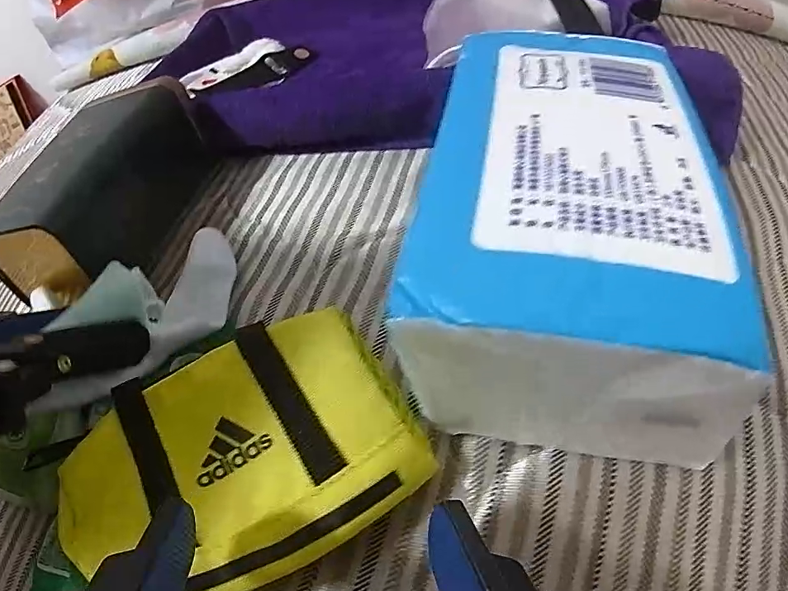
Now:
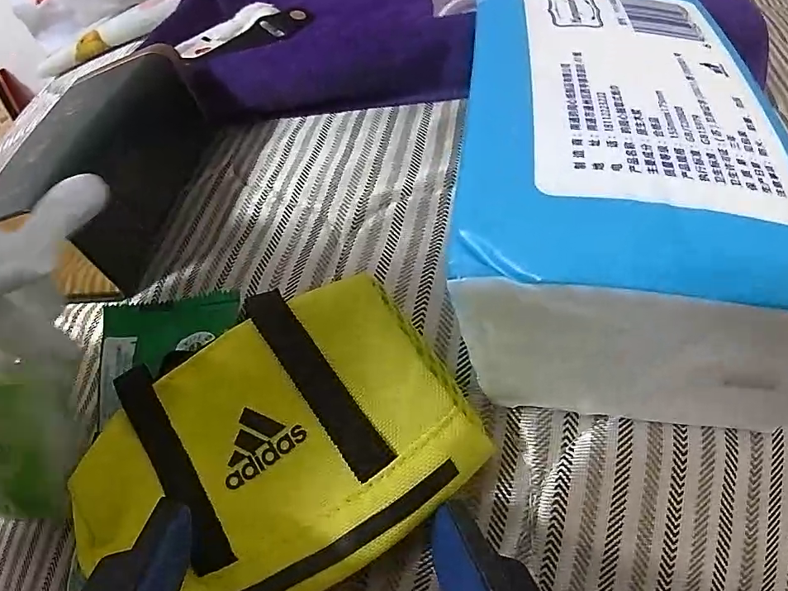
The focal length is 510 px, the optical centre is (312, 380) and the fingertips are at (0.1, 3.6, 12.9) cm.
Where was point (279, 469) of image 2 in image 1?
[245, 471]
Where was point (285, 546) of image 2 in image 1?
[242, 540]
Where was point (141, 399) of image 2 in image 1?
[131, 404]
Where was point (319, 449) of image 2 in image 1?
[282, 456]
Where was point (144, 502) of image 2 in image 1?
[123, 495]
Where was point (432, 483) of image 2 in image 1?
[377, 491]
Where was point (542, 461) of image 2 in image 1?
[478, 484]
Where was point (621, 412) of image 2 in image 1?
[554, 444]
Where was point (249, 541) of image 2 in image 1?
[213, 533]
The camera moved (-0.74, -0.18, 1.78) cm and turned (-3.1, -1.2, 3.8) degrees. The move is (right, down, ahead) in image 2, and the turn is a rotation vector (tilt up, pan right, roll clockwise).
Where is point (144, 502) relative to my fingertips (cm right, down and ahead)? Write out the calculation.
In image 1: (123, 495)
Lens distortion: too large to triangulate
Depth by eye ~ 13.4 cm
Right of the camera ~ -4.7 cm
Down from the camera ~ 3.4 cm
Offset = (right, down, depth) - fingertips = (-4.7, 3.4, 13.4) - (0.1, 3.6, 12.9) = (-4.8, -0.2, 0.5) cm
Between the fingers? maybe
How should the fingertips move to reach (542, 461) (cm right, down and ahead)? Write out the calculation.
In image 1: (478, 484)
Lens distortion: too large to triangulate
Depth by eye ~ 12.2 cm
Right of the camera ~ 6.0 cm
Down from the camera ~ 2.1 cm
Offset = (right, down, depth) - fingertips = (6.0, 2.1, 12.2) - (0.1, 3.6, 12.9) = (5.9, -1.5, -0.7) cm
Between the fingers? no
